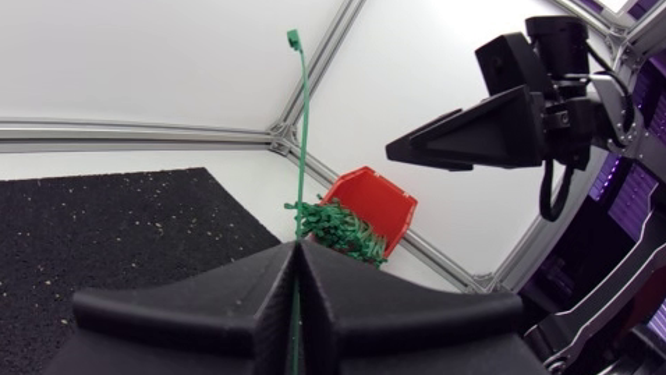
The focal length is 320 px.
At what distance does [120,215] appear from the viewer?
32.0 cm

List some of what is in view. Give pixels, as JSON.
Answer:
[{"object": "tie", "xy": [304, 131]}]

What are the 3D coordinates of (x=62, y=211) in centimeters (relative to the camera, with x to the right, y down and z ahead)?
(-30.1, 3.4, 25.8)

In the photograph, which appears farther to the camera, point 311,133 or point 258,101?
point 311,133

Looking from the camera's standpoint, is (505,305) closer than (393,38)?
Yes

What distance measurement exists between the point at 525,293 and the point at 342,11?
1303 millimetres

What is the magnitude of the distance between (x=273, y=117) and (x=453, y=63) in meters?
0.51

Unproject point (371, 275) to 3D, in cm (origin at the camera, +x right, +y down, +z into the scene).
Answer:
(0.9, 2.0, 6.8)

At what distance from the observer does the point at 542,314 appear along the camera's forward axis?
1.10 metres

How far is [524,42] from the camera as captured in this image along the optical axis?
7.56 inches

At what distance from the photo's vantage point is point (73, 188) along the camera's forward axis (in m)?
0.29

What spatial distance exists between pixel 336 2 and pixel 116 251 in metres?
0.78

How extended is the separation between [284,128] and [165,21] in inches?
19.08

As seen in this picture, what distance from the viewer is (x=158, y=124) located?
20.44 inches

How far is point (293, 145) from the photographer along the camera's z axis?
869 mm

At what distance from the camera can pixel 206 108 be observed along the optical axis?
630 millimetres

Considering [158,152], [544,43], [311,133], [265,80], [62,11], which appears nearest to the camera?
[544,43]

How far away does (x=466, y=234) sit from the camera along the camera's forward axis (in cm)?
74.2
